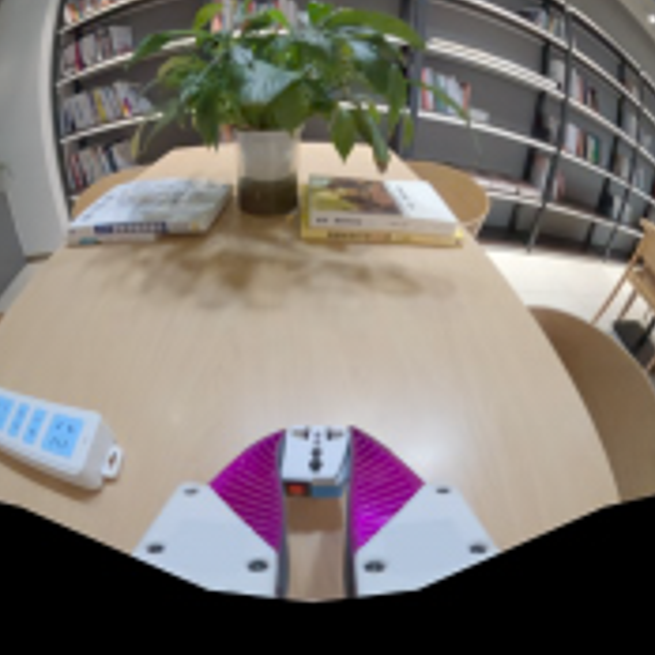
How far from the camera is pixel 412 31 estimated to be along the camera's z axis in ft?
0.885

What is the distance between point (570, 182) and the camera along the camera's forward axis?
1.898m

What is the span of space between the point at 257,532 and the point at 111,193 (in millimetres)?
613

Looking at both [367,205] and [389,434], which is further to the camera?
[367,205]

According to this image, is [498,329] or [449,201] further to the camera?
[449,201]

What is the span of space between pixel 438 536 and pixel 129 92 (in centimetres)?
213.5

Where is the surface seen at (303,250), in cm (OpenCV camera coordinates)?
(-3.0, -9.5, 39.8)

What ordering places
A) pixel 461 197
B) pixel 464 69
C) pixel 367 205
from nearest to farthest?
pixel 367 205 < pixel 461 197 < pixel 464 69

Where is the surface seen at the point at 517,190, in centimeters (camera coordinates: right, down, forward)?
(125.1, -86.2, 173.9)

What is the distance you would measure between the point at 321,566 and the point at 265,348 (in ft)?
0.597

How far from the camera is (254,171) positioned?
0.426m

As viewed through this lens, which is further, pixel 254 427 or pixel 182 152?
pixel 182 152

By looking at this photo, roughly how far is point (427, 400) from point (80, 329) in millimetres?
339

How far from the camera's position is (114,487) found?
16.9 centimetres

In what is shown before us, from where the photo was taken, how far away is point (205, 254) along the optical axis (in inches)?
15.07

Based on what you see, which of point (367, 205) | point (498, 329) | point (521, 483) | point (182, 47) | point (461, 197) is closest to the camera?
point (521, 483)

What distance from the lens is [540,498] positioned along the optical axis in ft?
0.581

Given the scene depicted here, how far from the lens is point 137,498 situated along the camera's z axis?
0.168m

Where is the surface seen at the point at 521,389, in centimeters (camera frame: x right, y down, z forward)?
(17.3, 5.8, 25.4)

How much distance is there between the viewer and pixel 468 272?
15.26 inches

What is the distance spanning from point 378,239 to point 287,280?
5.75 inches

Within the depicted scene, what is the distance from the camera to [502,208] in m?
2.124

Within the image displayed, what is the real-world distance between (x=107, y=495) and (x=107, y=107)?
2096 millimetres
